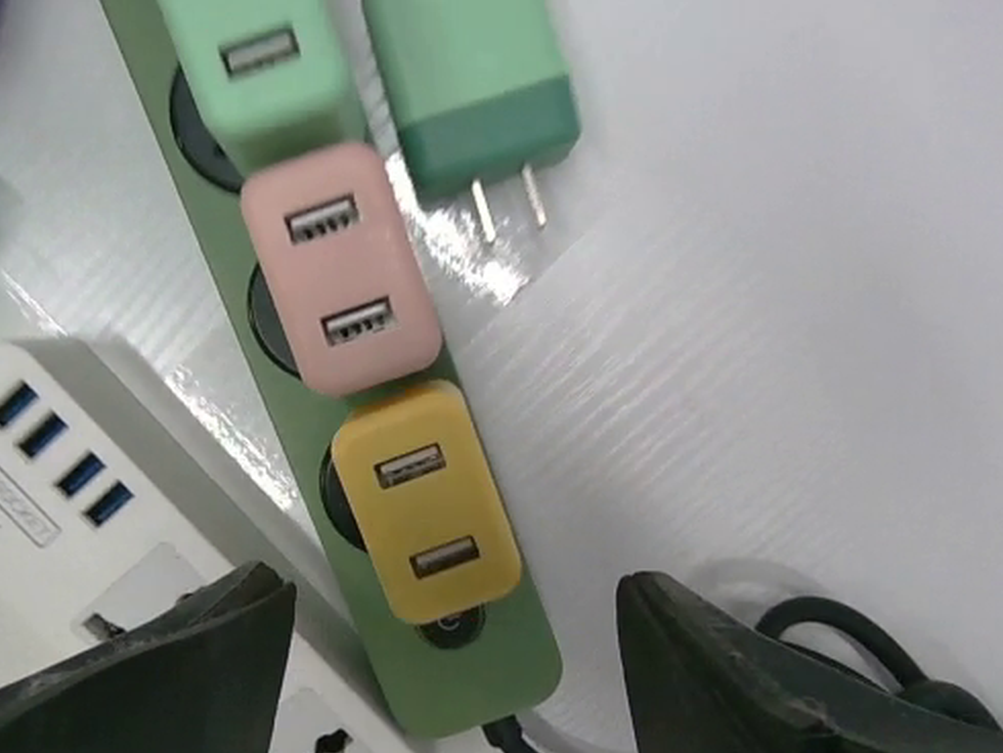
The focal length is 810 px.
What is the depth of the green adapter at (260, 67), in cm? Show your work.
True size ≈ 2.5 cm
Edge pixels: (194, 90), (339, 42)
Apparent size = √((339 - 194)² + (90 - 42)²) = 153 px
Distance = focal length × true size / apparent size = 810 × 2.5 / 153 = 13.2 cm
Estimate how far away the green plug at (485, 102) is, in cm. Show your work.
True size ≈ 4.0 cm
Edge pixels: (397, 126), (569, 80)
Apparent size = √((569 - 397)² + (126 - 80)²) = 178 px
Distance = focal length × true size / apparent size = 810 × 4.0 / 178 = 18.2 cm
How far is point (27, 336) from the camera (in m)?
0.21
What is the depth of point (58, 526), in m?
0.19
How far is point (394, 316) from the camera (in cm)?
13.9
